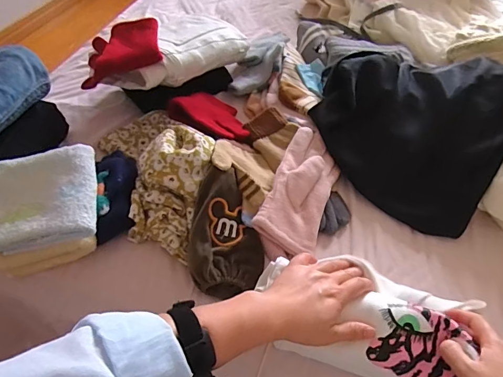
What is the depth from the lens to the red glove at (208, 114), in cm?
63.6
